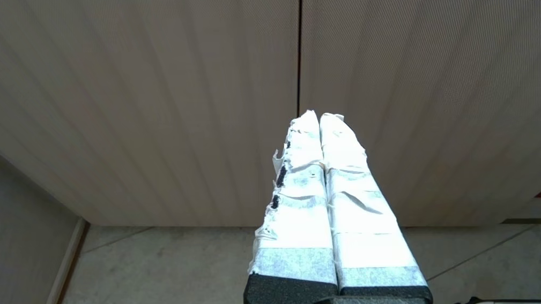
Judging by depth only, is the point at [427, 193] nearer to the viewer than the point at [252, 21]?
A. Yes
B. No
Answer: B. No
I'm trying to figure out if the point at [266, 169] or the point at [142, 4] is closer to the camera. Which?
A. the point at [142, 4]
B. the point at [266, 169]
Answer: A. the point at [142, 4]
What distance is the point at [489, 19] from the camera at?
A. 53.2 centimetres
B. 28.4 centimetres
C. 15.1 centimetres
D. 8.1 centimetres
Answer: B. 28.4 centimetres
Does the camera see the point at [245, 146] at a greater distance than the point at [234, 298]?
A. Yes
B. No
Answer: B. No
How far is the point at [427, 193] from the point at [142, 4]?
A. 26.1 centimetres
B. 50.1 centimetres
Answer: B. 50.1 centimetres
